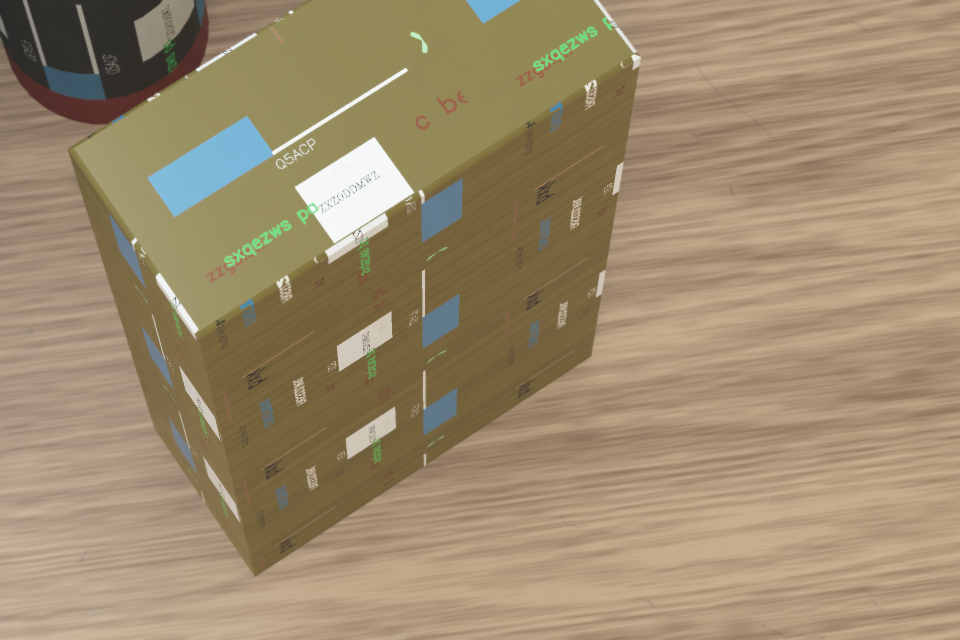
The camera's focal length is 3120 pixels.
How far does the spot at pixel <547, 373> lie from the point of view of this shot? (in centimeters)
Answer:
roughly 65.9 centimeters
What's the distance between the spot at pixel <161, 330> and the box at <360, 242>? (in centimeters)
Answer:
roughly 5.1 centimeters
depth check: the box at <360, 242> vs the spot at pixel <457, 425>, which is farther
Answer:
the spot at pixel <457, 425>
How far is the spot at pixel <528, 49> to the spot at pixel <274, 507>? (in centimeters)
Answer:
roughly 14.1 centimeters
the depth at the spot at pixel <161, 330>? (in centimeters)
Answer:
roughly 53.7 centimeters
